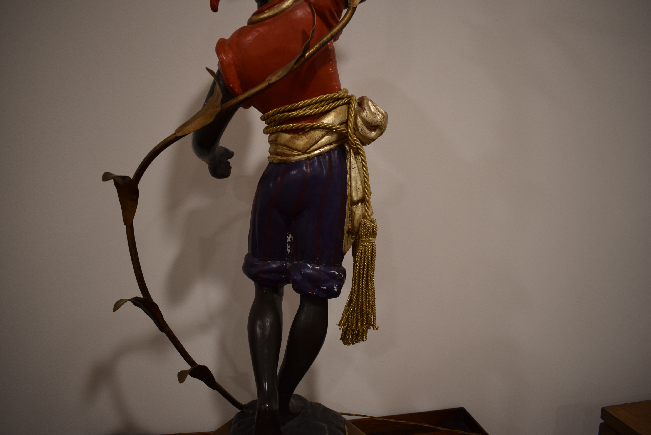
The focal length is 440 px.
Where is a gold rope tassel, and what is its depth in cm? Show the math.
Location: (368, 226)
Opposite edges: (317, 97), (366, 338)
Apparent size = sqrt((366 - 317)^2 + (338 - 97)^2) = 246 px
Actual size ≈ 32.7 cm
Distance from the camera = focal length * actual size / apparent size = 440 * 32.7 / 246 = 58.5 cm
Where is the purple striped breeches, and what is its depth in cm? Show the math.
Location: (299, 225)
Opposite edges: (294, 290), (312, 158)
Apparent size = sqrt((312 - 294)^2 + (290 - 158)^2) = 133 px
Actual size ≈ 17.1 cm
Distance from the camera = focal length * actual size / apparent size = 440 * 17.1 / 133 = 56.6 cm
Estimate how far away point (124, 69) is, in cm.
79.2
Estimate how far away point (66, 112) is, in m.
0.78
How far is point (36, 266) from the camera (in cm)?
79.5
